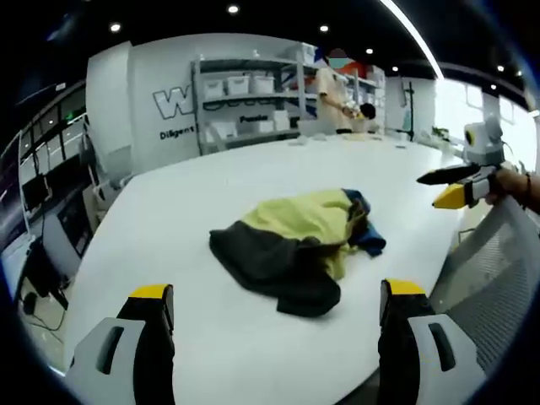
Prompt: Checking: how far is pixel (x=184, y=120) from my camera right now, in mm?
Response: It's about 2184 mm away.

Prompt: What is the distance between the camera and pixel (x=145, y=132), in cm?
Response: 191.1 cm from the camera.

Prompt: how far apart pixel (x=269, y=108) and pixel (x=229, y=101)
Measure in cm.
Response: Around 74.7 cm.

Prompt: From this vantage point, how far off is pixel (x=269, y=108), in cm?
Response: Approximately 282.8 cm.

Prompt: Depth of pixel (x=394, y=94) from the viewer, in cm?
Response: I'd say 357.2 cm.

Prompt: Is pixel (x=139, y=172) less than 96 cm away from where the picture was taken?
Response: no

